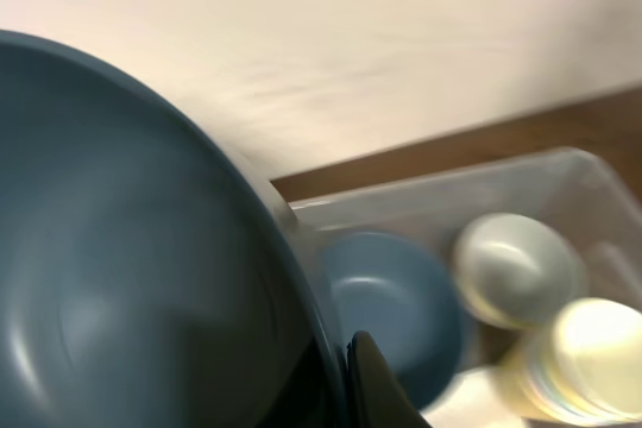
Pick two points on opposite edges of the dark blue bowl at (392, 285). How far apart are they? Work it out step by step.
Physical span ≈ 15.1 cm
Edge pixels: (333, 243), (459, 365)
Apparent span = √((459 − 333)² + (365 − 243)²) = 175 px
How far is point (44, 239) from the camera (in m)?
0.143
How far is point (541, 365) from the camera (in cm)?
27.4
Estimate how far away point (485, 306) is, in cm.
37.3
